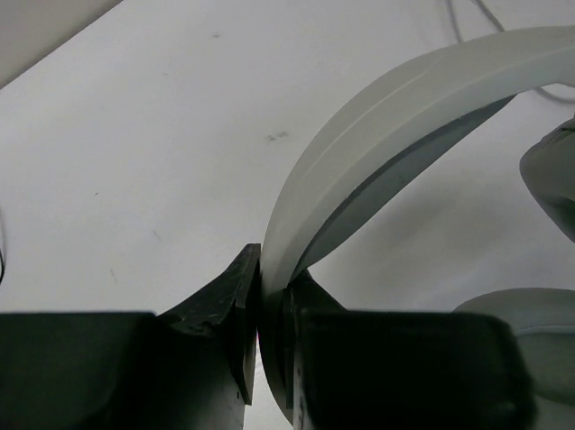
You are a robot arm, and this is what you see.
Input: For this image, determine the depth of pixel column 566, row 279.
Output: About 33.2 cm from the camera.
Input: For this image, determine the depth of the earcup seen at column 550, row 179.
Output: Looks like 13.4 cm.
Input: Pixel column 427, row 295 or pixel column 388, row 123, which one's closer?
Output: Pretty sure it's pixel column 388, row 123.
Input: Verify: pixel column 227, row 252 has smaller depth from the camera than the wide headband seen at column 386, row 114. True or false?
Output: False
